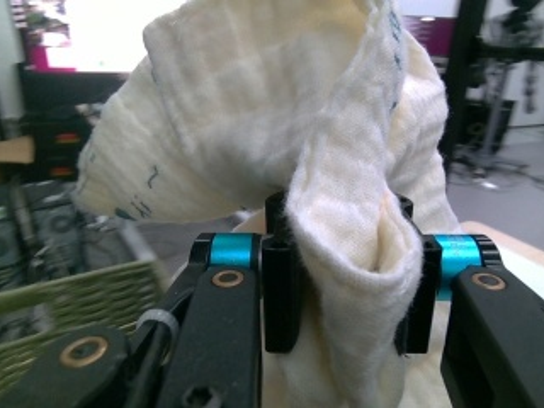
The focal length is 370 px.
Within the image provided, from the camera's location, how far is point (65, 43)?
1449 mm

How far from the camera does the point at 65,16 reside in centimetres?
142.4

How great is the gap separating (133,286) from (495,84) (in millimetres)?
3960

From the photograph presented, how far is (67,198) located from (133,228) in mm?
398

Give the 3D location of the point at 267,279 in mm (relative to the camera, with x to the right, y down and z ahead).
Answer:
(-1, 17, 85)

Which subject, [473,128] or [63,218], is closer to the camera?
[63,218]

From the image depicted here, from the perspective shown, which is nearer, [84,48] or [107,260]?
[84,48]

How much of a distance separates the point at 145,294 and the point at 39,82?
2.640m

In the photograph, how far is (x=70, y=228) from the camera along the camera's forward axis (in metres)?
1.532

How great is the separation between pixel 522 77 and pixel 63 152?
413.0 cm

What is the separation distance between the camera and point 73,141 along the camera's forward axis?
248.2 cm

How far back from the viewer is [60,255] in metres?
1.538

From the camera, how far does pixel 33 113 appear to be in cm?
247.3

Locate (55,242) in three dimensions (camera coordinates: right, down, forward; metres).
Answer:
(-0.847, 0.150, 1.511)

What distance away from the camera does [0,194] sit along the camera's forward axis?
1.496 meters

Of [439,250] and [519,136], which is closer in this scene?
[439,250]

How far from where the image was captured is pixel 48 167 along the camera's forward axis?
247.2 centimetres

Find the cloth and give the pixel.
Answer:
(339,255)
